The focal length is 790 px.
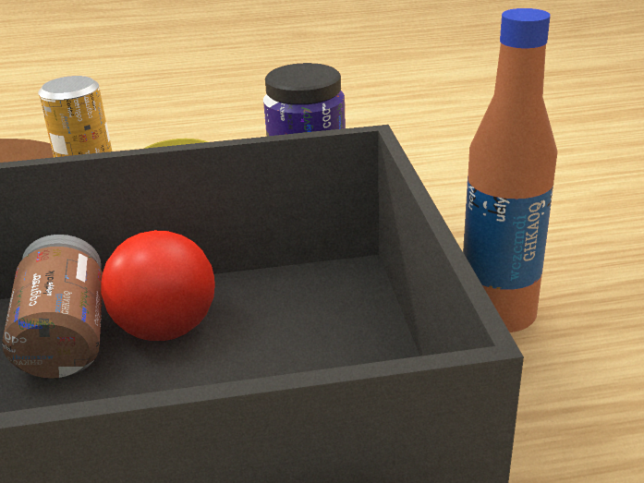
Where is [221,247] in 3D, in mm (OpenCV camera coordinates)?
(-85, 5, 662)

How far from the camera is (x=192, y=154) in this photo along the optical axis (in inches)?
24.26

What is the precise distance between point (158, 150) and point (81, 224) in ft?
0.291

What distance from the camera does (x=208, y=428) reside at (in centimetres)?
37.8

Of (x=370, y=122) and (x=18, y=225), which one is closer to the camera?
(x=18, y=225)

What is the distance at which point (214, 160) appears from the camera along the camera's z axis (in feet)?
2.039

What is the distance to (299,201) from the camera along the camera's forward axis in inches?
25.66

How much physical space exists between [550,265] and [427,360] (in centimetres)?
32.0

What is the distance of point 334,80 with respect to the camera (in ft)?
2.103

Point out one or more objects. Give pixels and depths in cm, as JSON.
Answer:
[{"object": "bottle", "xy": [513, 175], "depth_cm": 52.5}, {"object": "jar", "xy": [54, 307], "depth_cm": 53.3}]

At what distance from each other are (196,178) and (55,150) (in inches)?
6.93

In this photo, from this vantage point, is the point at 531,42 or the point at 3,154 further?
the point at 3,154

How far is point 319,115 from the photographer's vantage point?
25.16 inches

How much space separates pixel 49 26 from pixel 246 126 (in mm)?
607

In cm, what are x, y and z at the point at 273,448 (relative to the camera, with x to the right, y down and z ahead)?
(-2.4, 10.3, 39.1)

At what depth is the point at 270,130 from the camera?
0.661 meters

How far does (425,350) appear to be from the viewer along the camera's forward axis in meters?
0.551

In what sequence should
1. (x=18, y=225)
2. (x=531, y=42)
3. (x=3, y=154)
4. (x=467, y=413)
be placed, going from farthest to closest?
(x=3, y=154) → (x=18, y=225) → (x=531, y=42) → (x=467, y=413)
